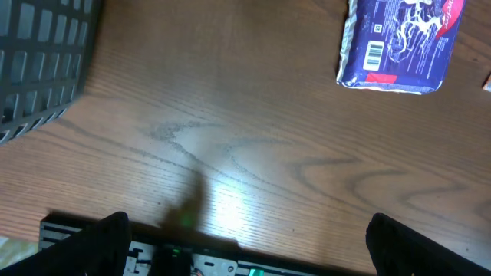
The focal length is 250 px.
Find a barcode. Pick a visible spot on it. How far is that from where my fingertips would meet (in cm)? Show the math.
Where the fingertips would meet: at (244, 226), depth ≈ 9.5 cm
Barcode: at (376, 45), depth ≈ 29.2 cm
Forward = object depth - fingertip depth = 29.2 - 9.5 = 19.7 cm
Right of the fingertips ≈ 15.3 cm
Down from the fingertips ≈ -14.4 cm
Distance = sqrt(forward^2 + right^2 + down^2) = sqrt(19.7^2 + 15.3^2 + (-14.4)^2) = 28.8 cm
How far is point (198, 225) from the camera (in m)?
0.398
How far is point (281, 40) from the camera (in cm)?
33.8
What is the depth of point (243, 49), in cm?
33.7
